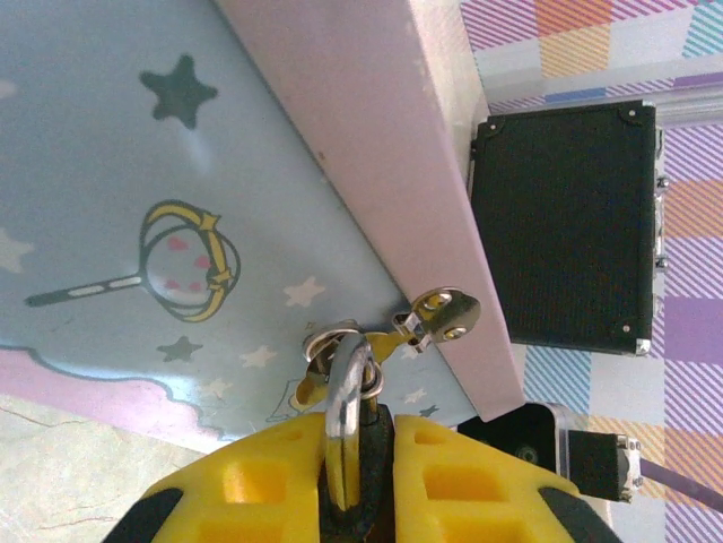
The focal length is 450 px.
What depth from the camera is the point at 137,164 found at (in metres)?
0.070

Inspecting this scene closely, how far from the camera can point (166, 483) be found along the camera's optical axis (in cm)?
6.5

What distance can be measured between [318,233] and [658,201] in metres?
0.561

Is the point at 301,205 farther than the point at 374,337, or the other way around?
the point at 374,337

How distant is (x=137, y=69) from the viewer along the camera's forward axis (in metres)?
0.060

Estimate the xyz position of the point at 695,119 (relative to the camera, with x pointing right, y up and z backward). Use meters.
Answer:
(0.510, 0.230, -0.658)

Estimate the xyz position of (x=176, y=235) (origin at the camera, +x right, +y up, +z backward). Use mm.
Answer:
(-33, 7, -81)

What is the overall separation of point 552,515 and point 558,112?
59.9 cm

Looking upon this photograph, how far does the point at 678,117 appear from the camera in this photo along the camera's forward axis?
66.3 centimetres

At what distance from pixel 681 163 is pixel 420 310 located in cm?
75.6

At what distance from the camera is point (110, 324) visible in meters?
0.092

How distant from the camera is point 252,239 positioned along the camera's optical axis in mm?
82

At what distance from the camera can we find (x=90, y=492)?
152 mm

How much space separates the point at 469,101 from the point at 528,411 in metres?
0.520

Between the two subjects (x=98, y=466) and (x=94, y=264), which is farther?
(x=98, y=466)

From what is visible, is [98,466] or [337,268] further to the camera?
[98,466]

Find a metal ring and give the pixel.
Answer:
[321,338]

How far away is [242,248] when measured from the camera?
84mm
